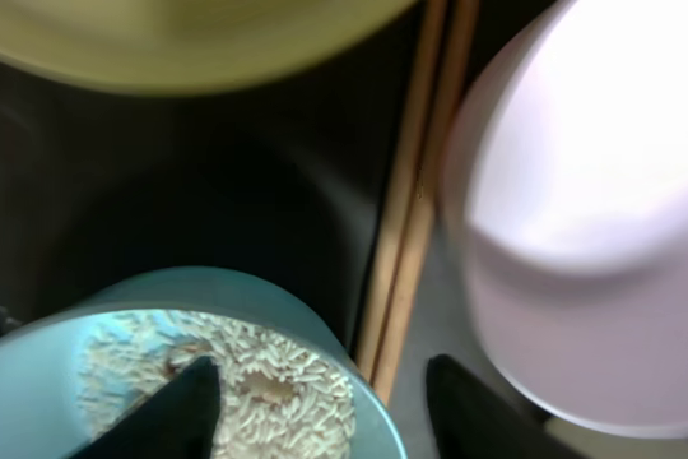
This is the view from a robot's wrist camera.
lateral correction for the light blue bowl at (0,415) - left
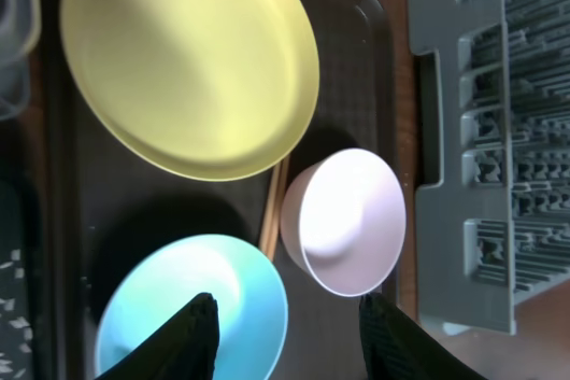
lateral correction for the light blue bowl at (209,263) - left
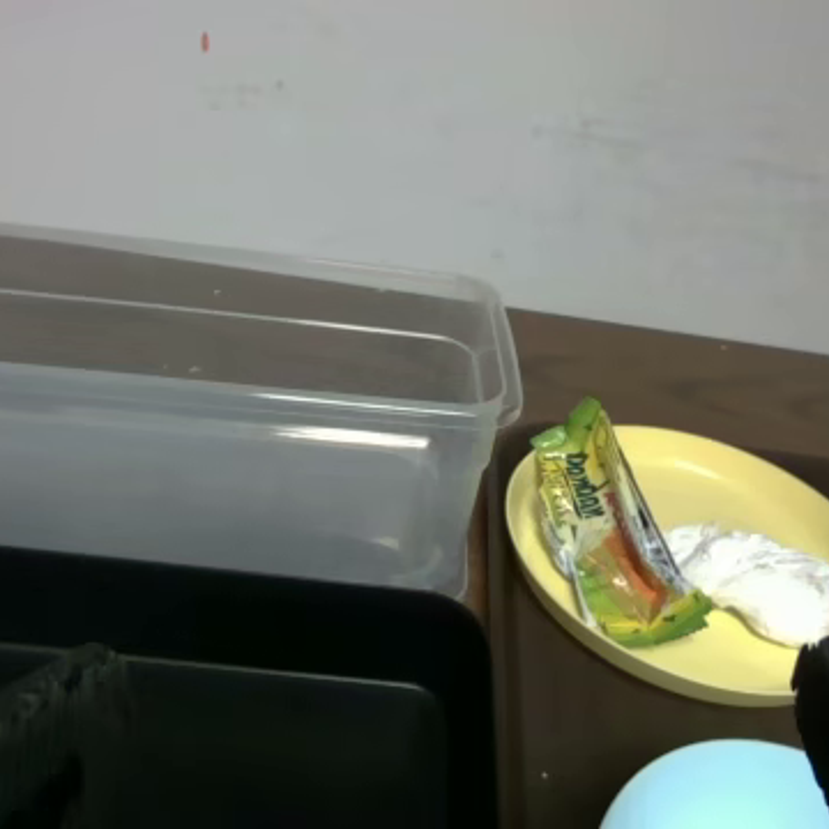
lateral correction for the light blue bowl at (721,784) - right
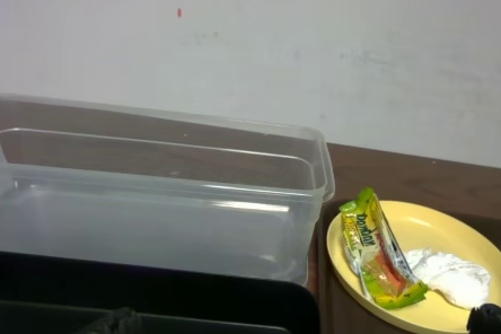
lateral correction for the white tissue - right
